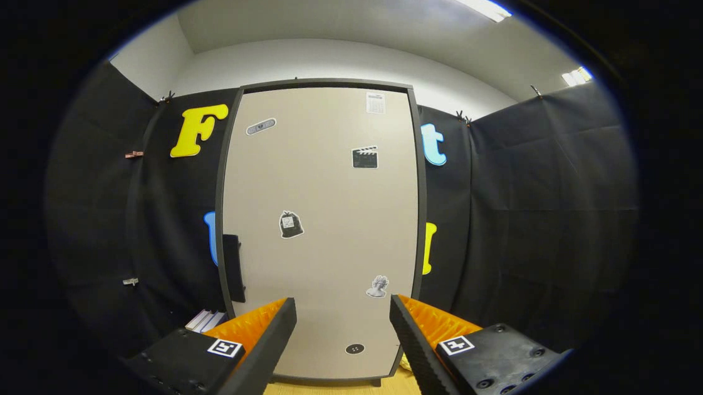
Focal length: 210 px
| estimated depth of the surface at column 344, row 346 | 0.30 m. |
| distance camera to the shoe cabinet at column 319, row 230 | 0.32 m. |
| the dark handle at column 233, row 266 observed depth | 0.29 m. |
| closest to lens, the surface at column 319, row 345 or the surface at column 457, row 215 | The surface at column 319, row 345. |
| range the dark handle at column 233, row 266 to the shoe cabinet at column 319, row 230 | 0.17 m. |
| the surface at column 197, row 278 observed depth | 0.59 m. |
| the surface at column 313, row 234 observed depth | 0.32 m. |
